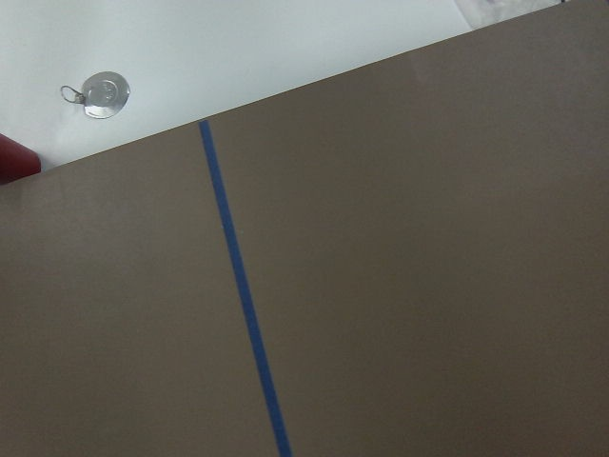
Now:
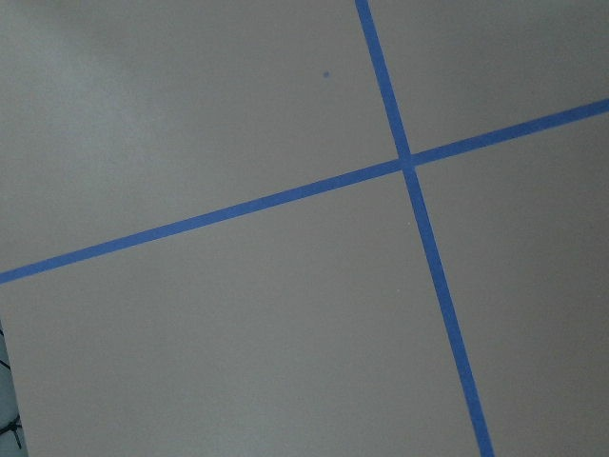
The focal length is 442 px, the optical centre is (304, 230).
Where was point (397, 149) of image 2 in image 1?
out of view
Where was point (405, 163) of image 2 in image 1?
out of view
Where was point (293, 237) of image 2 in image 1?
out of view
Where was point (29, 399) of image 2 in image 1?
out of view
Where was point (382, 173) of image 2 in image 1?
out of view
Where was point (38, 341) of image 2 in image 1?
out of view
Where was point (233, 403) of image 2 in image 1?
out of view
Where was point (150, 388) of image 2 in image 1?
out of view
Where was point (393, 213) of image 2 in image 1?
out of view
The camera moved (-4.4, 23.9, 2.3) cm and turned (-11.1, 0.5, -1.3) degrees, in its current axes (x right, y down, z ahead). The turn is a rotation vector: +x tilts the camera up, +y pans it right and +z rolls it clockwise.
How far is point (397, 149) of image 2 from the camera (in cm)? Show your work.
In image 1: out of view, so can't triangulate
Estimated depth ≈ 36.2 cm
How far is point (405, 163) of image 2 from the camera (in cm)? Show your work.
In image 1: out of view, so can't triangulate
Estimated depth ≈ 36.1 cm
